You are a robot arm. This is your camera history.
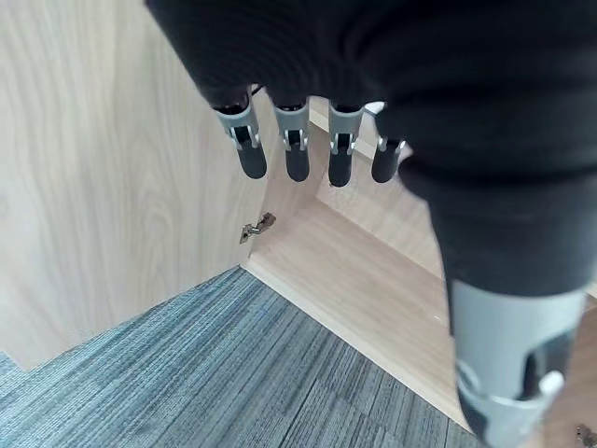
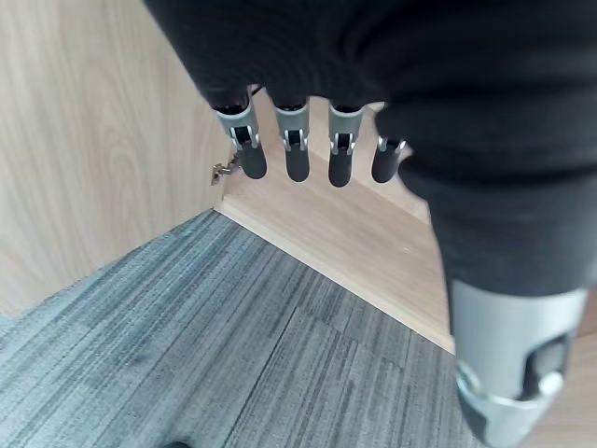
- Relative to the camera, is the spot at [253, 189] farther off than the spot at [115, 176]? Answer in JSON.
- {"result": true}
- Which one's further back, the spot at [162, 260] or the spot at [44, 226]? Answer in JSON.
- {"result": "spot at [162, 260]"}
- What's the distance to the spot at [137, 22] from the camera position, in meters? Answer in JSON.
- {"result_m": 0.266}
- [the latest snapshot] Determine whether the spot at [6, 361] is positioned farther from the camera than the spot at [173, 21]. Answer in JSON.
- {"result": true}
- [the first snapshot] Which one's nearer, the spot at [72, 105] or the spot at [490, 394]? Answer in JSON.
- {"result": "spot at [490, 394]"}
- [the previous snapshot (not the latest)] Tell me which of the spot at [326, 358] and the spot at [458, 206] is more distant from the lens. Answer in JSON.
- {"result": "spot at [326, 358]"}
